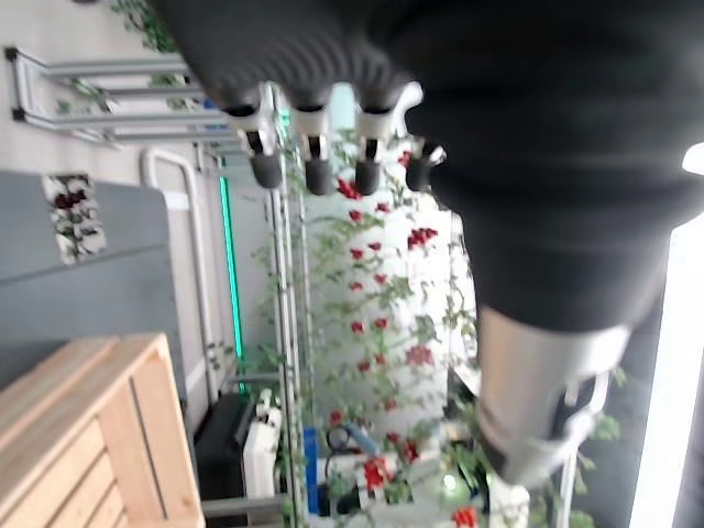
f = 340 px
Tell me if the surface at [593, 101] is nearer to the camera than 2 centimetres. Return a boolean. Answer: false
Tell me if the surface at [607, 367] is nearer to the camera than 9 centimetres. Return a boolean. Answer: true
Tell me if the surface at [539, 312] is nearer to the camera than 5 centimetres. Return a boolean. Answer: false
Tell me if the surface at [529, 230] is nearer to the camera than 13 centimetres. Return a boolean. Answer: true
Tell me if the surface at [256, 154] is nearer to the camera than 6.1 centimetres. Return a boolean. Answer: false
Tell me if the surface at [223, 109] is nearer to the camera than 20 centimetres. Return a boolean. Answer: true
